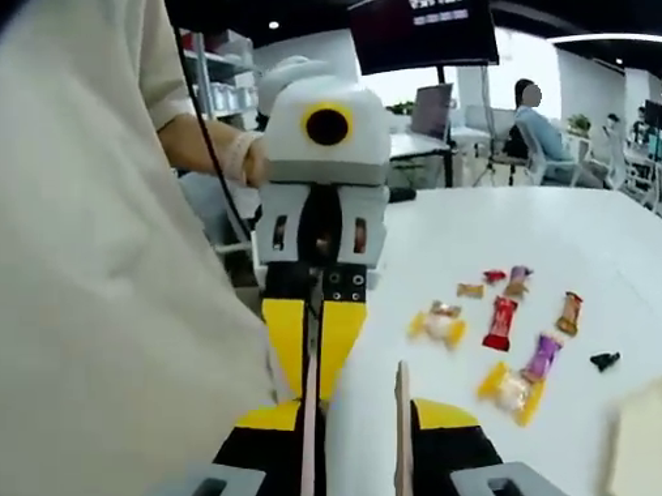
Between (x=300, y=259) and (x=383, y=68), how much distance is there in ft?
3.600

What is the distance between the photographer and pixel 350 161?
0.157 metres

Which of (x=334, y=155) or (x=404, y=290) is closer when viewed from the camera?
(x=334, y=155)

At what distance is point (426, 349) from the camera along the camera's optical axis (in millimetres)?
317

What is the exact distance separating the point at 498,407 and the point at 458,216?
0.500 meters

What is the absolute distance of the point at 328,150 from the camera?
0.152 metres

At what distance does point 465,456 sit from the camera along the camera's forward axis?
0.055 meters

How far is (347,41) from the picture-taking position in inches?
143.71

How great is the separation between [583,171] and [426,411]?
232.1cm

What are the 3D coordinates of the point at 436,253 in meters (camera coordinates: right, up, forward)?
(0.200, -0.009, 0.499)

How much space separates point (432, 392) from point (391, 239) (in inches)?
14.33

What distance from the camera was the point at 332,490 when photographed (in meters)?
0.186

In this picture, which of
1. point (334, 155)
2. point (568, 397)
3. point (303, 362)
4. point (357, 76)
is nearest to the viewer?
point (303, 362)

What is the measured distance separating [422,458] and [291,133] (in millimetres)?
159

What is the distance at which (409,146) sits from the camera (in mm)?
976

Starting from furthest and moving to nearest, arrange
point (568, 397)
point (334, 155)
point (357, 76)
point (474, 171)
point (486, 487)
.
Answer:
point (357, 76)
point (474, 171)
point (568, 397)
point (334, 155)
point (486, 487)

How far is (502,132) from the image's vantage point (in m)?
2.441

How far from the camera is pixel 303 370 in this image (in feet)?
0.373

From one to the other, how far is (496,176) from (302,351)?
3.651m

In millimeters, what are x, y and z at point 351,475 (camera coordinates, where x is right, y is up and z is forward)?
(14, -215, 197)

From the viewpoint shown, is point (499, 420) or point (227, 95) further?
point (227, 95)

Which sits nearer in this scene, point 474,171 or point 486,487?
point 486,487

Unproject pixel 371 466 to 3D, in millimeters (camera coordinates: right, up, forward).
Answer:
(34, -208, 202)
